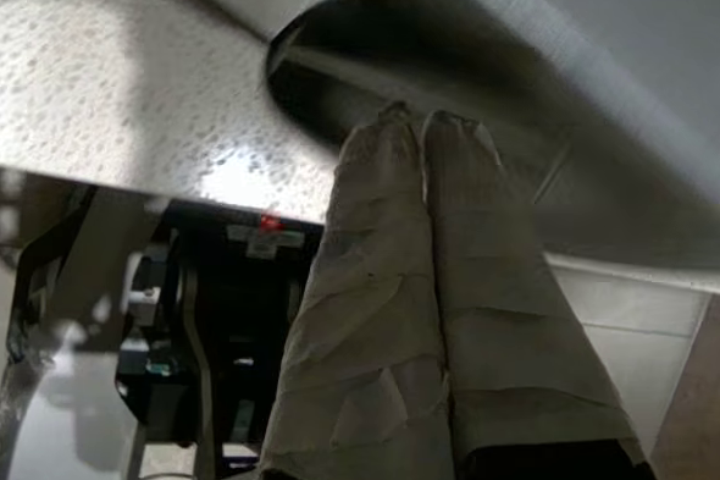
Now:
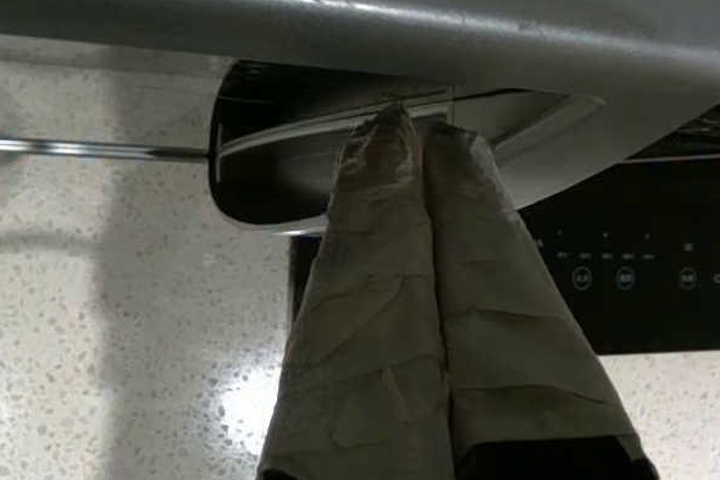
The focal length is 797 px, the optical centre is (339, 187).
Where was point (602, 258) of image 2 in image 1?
hidden
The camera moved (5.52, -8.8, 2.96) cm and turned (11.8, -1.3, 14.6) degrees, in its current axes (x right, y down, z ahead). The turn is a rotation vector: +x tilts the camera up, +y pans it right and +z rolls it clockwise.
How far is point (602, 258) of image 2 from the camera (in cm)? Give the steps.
Match in image 1: hidden, so can't triangulate
Estimated depth ≈ 45.3 cm
